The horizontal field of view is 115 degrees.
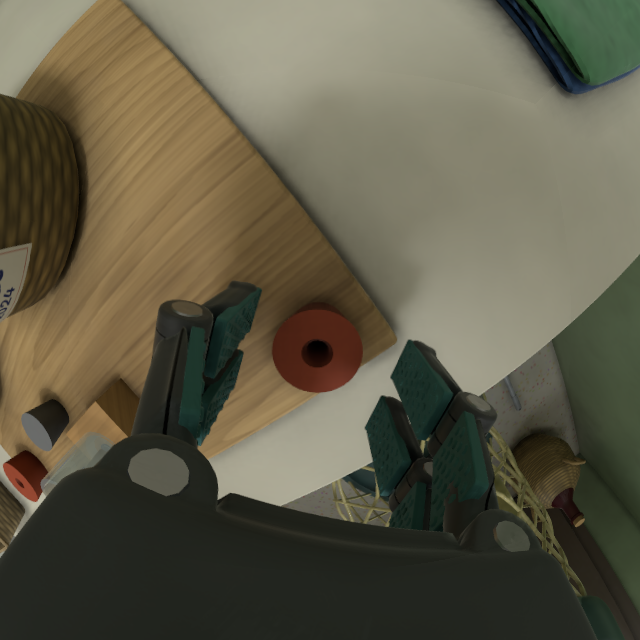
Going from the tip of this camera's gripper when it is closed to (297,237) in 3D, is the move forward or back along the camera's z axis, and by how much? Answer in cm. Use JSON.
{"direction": "forward", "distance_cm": 4.0}

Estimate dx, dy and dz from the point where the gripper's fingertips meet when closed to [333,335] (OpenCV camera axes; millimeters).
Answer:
(7, -17, 21)

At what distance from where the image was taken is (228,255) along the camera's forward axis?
6.69 inches

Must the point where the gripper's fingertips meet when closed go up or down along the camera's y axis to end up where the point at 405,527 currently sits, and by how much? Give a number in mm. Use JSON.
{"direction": "down", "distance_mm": 36}

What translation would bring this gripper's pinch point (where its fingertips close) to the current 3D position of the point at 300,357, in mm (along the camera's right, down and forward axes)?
(-8, -7, 24)

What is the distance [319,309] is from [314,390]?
0.137 ft

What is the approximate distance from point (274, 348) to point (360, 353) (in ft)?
0.134

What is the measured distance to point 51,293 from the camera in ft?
0.581

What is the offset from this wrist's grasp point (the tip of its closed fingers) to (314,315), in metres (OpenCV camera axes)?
(-0.001, -0.027, 0.018)

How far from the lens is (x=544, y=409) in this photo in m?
1.132

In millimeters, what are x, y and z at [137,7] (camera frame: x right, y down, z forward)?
(-134, -229, 124)

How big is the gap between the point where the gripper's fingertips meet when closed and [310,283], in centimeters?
6.5

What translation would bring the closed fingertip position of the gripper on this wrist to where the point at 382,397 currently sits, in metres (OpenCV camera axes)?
(0.030, 0.011, 0.016)

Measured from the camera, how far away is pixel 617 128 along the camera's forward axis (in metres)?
0.143

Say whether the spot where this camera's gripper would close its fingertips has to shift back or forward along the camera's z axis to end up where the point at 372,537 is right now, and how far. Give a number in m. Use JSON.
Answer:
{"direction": "back", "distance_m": 0.088}

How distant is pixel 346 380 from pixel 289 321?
41 mm

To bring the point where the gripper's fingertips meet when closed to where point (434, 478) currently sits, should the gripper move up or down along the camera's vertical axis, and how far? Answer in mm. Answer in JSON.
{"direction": "down", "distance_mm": 20}

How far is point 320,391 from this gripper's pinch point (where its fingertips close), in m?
0.032

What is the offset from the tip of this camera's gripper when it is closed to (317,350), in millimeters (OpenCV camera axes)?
(0, -8, 41)

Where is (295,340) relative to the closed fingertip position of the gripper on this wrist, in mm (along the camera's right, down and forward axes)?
(-10, -15, 22)
